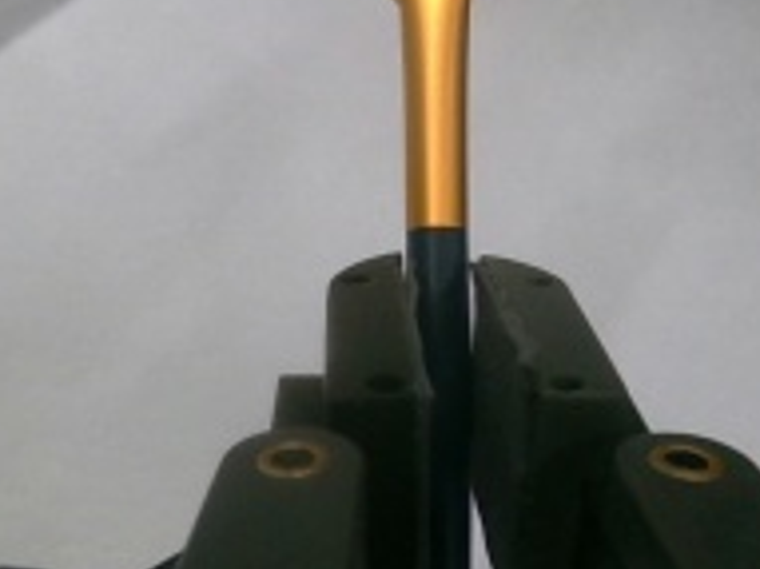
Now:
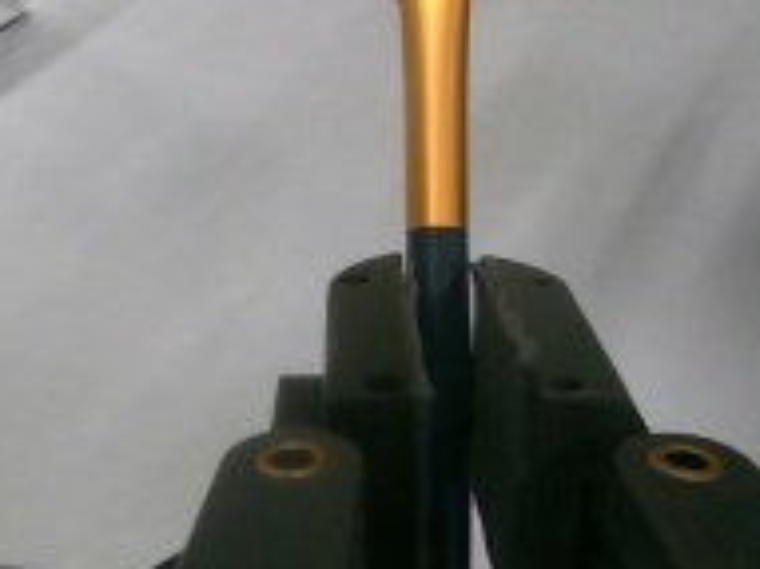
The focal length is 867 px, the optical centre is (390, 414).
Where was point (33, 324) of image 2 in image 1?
[175, 152]
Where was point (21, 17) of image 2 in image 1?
out of view
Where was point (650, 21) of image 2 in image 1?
out of view
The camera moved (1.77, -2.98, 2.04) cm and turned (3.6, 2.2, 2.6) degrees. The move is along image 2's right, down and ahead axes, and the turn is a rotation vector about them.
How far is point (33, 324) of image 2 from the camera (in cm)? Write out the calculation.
In image 1: (175, 152)
Lens distortion: small
Corrected for the turn = (175, 152) rotated by (-3.6, -2.2, -2.6) degrees = (133, 219)
Disparity in y = 219 − 324 = -105 px
Pixels from centre = 219 − 414 = -195 px
Depth = (focal length × move down − pixels from centre × move ahead) ÷ disparity = (867 × (-2.98) − (-195) × 2.04) ÷ (-105) = (-2583.66 − (-397.8)) ÷ (-105) = -2185.86 ÷ (-105) = 20.8 cm
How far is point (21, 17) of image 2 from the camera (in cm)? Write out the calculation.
In image 1: out of view, so can't triangulate
Depth by eye ≈ 26.5 cm
